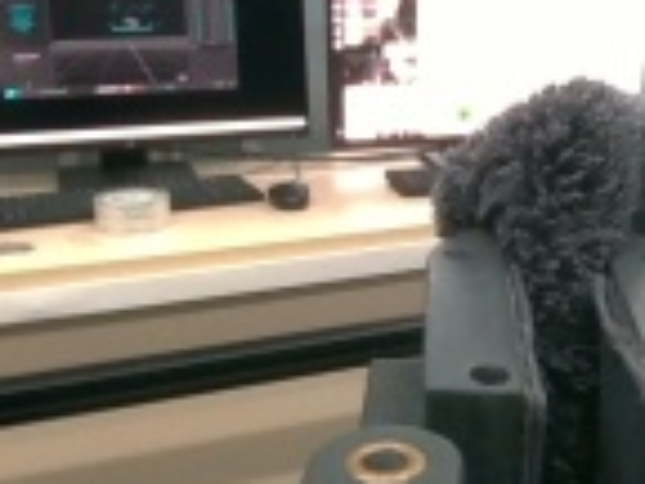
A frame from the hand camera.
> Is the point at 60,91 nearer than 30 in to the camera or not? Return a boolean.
False
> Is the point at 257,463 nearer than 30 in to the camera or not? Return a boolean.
False
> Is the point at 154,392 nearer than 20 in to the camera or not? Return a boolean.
False
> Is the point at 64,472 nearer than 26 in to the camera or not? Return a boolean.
False
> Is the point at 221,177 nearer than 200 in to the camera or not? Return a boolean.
True
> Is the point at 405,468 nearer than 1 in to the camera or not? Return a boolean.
False
